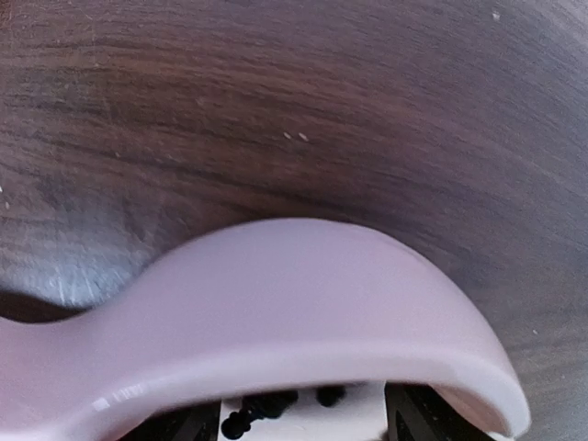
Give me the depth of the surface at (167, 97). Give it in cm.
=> Approximately 8.5cm.
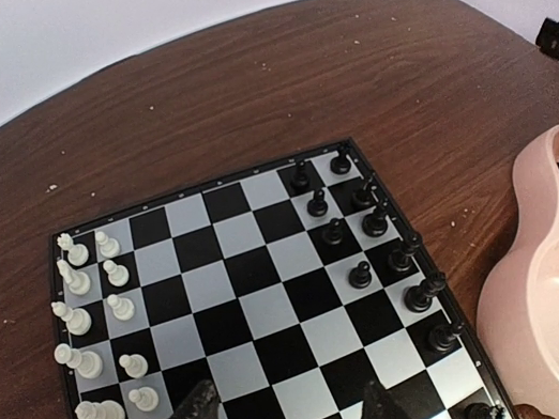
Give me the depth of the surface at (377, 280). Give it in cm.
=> Approximately 24.2cm.
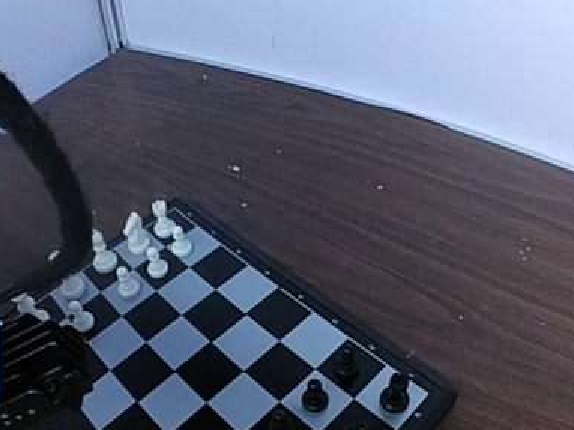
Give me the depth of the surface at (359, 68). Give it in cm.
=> Approximately 59.2cm.
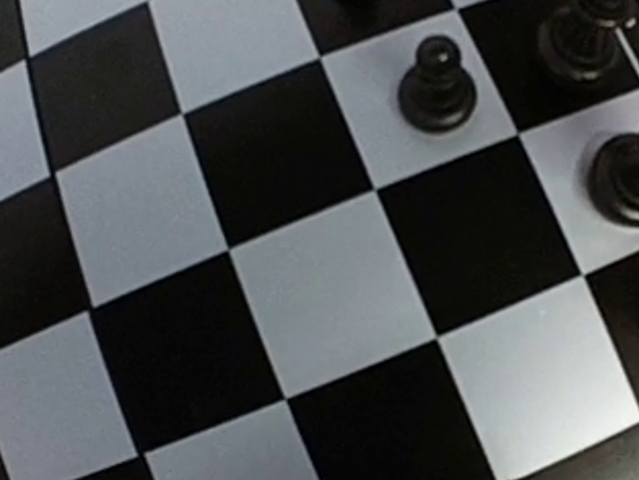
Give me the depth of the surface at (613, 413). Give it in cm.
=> Approximately 12.3cm.
